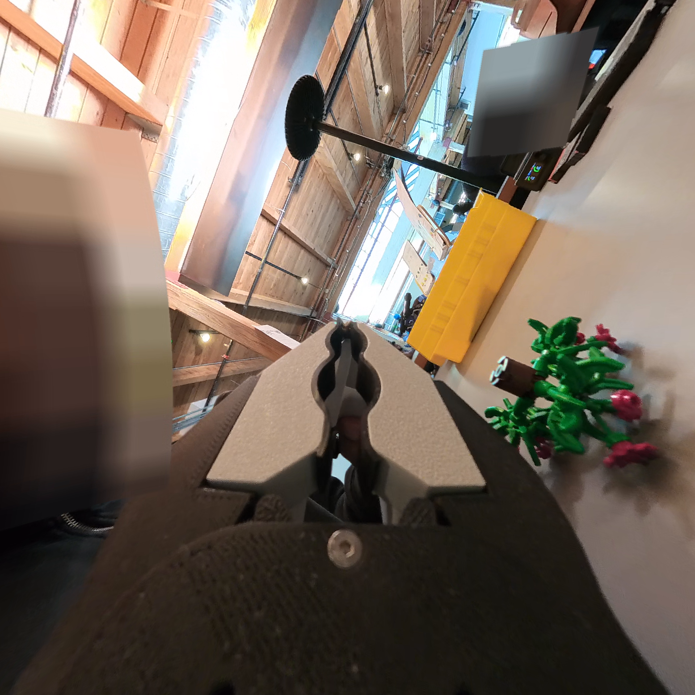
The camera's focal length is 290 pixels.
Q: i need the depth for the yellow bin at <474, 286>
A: 49.8 centimetres
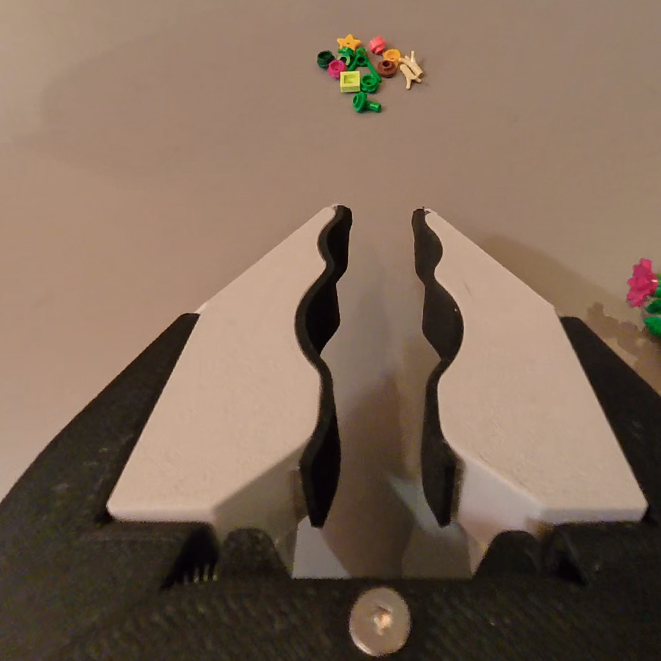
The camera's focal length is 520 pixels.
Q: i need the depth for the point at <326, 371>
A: 8.6 centimetres
